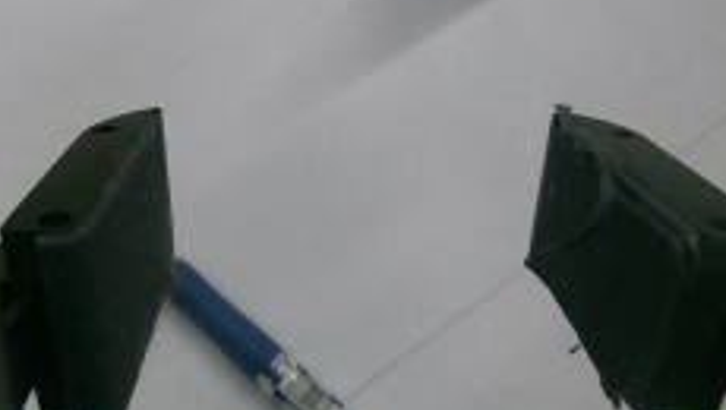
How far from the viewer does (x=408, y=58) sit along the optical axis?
0.774 feet

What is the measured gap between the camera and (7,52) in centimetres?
21.2

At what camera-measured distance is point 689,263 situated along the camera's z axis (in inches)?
3.19

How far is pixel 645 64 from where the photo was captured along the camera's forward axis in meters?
0.25

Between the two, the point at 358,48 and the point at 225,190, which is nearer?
the point at 225,190

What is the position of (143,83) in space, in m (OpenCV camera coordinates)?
(-0.070, -0.039, 0.215)

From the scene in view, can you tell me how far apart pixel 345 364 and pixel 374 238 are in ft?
0.13

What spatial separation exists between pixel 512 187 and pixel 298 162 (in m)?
0.07

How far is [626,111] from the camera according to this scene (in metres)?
0.24

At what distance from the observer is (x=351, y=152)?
0.713 feet

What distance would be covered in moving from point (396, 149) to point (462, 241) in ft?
0.12

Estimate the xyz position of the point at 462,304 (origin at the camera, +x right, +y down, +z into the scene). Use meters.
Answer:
(0.028, 0.029, 0.202)

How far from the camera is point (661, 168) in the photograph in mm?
96

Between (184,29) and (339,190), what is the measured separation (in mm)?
77

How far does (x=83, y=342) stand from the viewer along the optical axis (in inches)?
3.09

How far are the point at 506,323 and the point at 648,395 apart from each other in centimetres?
11.4

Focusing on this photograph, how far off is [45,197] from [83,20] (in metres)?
0.16

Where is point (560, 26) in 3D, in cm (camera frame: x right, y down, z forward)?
(7.0, -6.3, 25.2)

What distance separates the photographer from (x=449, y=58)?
239 mm

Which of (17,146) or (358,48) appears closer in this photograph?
(17,146)

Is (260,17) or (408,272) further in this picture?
(260,17)
